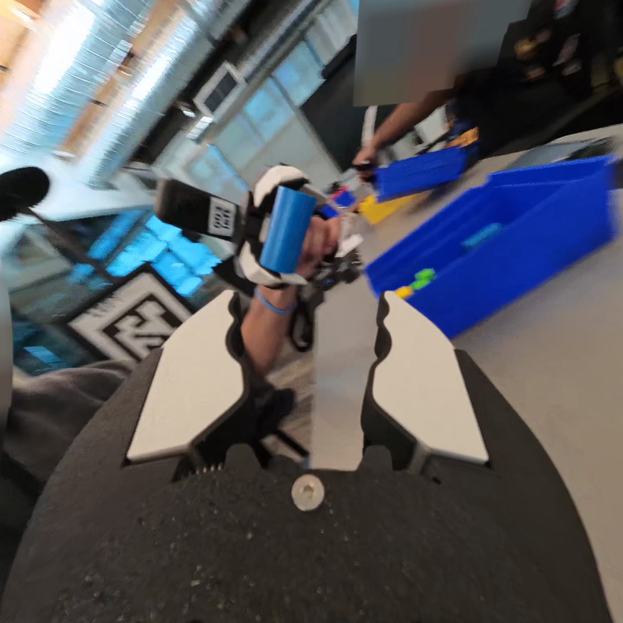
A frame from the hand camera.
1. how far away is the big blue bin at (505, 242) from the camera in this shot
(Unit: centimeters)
roughly 31.3 cm
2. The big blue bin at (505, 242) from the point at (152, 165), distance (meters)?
roughly 5.639 m
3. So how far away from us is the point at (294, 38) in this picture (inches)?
roughly 149.8 in
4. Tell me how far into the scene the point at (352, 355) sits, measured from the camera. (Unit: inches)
roughly 20.3 in
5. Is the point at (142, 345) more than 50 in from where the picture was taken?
no
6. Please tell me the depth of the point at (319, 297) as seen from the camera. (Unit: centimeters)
roughly 155.9 cm
